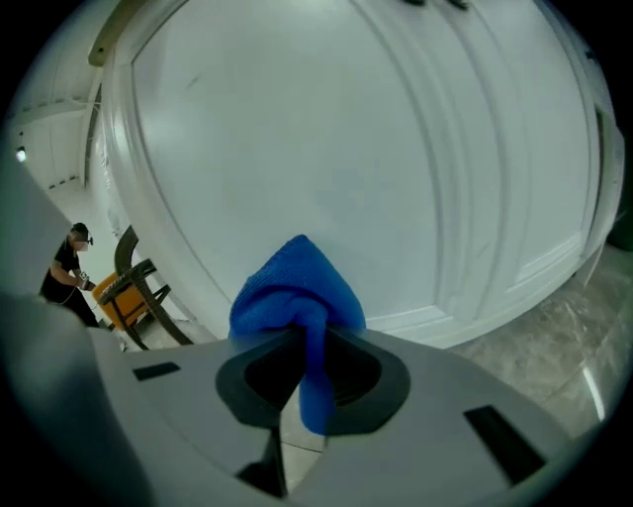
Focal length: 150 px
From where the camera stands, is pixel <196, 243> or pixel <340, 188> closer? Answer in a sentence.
Between pixel <196, 243> and pixel <340, 188>, the lens is nearest to pixel <340, 188>.
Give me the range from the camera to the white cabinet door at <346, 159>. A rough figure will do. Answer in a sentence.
By my estimate, the white cabinet door at <346, 159> is 68 millimetres from the camera.
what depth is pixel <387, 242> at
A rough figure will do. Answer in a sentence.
From the lens, pixel <387, 242> is about 88 millimetres away.
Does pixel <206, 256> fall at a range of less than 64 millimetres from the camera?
No
